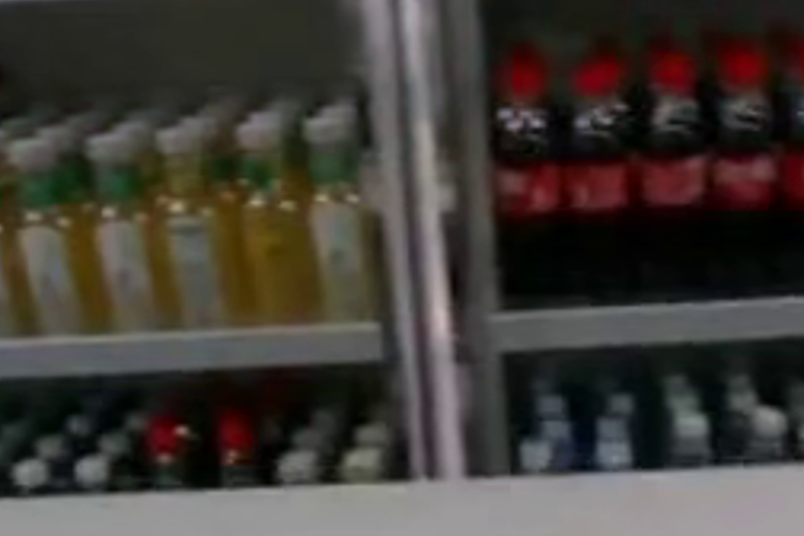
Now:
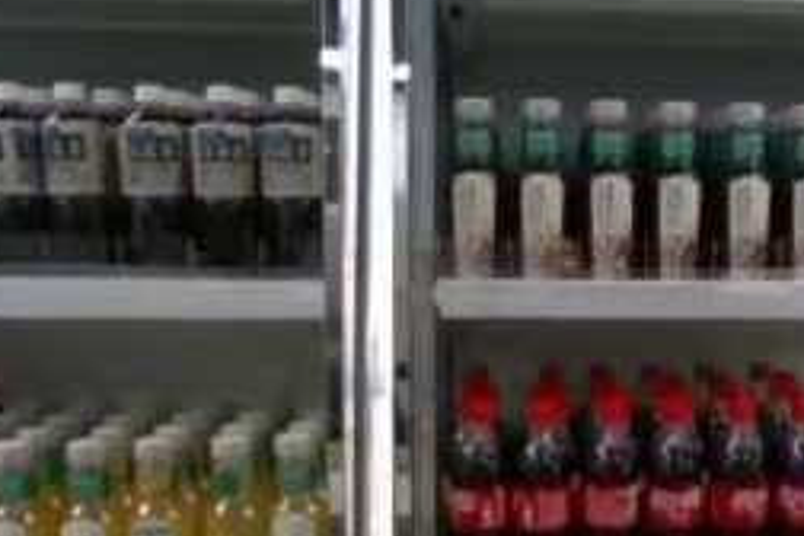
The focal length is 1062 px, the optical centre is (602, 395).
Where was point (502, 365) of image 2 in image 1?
[548, 28]
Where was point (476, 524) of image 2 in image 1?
[528, 208]
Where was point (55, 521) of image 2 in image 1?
[90, 224]
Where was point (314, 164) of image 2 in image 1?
out of view
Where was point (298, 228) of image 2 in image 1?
out of view
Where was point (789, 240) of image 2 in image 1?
out of view
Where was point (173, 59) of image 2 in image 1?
out of view
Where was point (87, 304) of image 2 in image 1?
out of view
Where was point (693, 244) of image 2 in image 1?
out of view
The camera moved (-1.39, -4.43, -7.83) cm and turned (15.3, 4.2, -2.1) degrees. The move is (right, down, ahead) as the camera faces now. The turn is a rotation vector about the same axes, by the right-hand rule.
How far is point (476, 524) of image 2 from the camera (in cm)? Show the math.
Same point in image 1: (528, 208)
Lens distortion: small
Without the rotation = (528, 208) rotated by (-15.3, -4.2, 2.1) degrees = (452, 489)
Parallax in y = 489 − 524 = -35 px
Pixels from centre = 489 − 395 = 94 px
Depth = (focal length × move down − pixels from centre × move ahead) / parallax = (1062 × (-4.43) − 94 × (-7.83)) / (-35) = (-4704.66 − (-736.02)) / (-35) = -3968.64 / (-35) = 113.4 cm
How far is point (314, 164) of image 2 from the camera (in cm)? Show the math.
Same point in image 1: out of view, so can't triangulate
Estimated depth ≈ 111.9 cm
